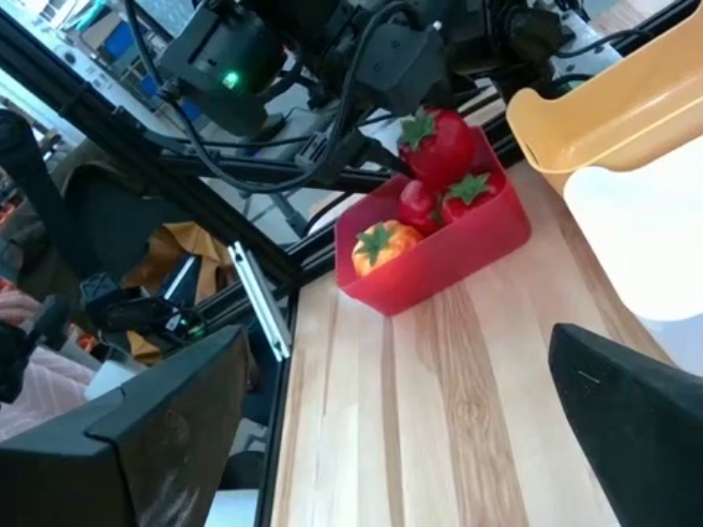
Which vertical direction in the image is the red tomato seen at (435, 141) from the red basket seen at (491, 232)? Pick up or down.
A) down B) up
B) up
Toward the red pepper seen at (478, 188), how far does the red tomato seen at (435, 141) need to go in each camera direction: left/right, up/down, forward/back?
A) left by 35 mm / up by 44 mm / back by 12 mm B) right by 35 mm / down by 44 mm / back by 12 mm C) left by 35 mm / down by 44 mm / back by 12 mm D) right by 35 mm / up by 44 mm / back by 12 mm
B) right by 35 mm / down by 44 mm / back by 12 mm
Are the gripper's fingertips right or left of the red basket seen at (491, 232) from this viewpoint?
A) left B) right
A) left
With a forward move of 400 mm, do the fingertips end up short of where they'd be level with the red basket seen at (491, 232)?
A) No B) Yes
A) No
